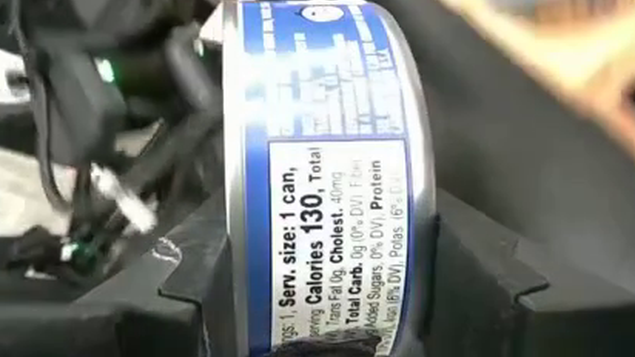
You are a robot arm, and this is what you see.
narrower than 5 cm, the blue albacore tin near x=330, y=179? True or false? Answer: true
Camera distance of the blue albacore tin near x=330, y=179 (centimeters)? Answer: 8.2
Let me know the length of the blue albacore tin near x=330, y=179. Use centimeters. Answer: 6.4
